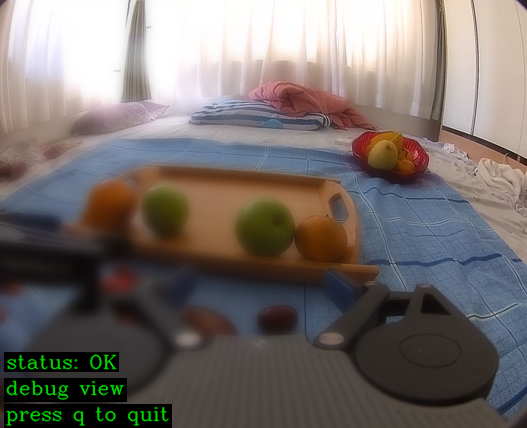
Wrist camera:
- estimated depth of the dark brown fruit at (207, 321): 136 mm
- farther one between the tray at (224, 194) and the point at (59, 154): the point at (59, 154)
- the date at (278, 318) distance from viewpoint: 168 mm
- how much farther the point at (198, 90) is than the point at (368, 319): 1529 mm
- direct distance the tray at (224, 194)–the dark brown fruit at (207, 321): 267 mm
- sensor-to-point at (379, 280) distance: 221 mm
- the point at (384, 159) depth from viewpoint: 508 mm
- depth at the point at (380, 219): 331 mm
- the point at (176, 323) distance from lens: 63 mm
